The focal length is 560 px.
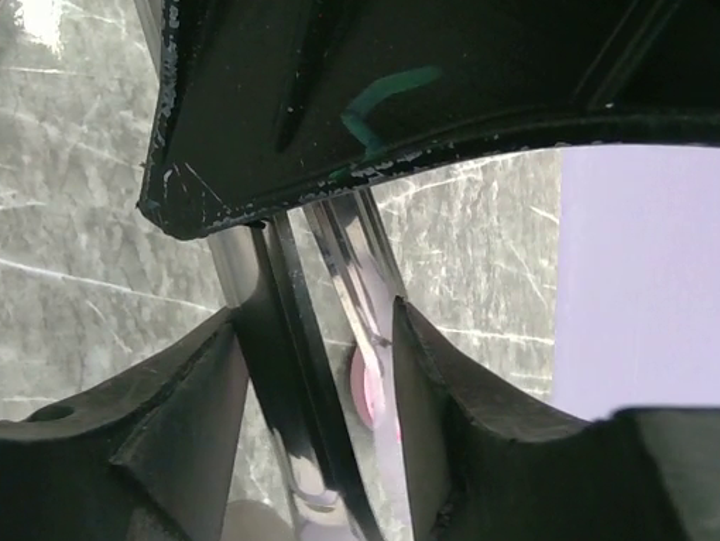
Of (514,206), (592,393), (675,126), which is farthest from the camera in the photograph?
(592,393)

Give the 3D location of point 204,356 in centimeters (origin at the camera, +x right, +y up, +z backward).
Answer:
(-2.8, -1.6, -10.1)

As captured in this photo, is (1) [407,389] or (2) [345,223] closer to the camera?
(1) [407,389]

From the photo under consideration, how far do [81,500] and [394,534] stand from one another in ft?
1.83

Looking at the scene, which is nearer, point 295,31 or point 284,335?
point 295,31

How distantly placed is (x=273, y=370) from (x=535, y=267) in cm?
56.9

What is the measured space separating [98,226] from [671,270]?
0.56 meters

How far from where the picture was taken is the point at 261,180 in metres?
0.10

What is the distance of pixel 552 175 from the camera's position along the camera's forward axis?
652 millimetres

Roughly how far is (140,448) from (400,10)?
67mm

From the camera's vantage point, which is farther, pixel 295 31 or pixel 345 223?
pixel 345 223

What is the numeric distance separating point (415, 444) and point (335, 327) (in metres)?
0.37

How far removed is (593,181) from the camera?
643mm

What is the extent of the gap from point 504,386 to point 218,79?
0.07 meters

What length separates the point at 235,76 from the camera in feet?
0.29

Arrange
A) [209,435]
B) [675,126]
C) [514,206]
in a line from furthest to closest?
[514,206], [209,435], [675,126]

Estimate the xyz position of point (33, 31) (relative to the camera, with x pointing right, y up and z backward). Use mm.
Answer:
(-186, 135, -299)

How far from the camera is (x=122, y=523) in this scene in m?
0.06

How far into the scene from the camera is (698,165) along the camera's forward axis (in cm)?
56.3

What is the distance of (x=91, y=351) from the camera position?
0.35 metres

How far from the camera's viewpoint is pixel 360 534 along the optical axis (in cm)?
14.1

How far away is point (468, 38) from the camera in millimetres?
72

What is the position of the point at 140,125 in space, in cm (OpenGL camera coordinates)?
(-14.1, 9.3, -34.5)
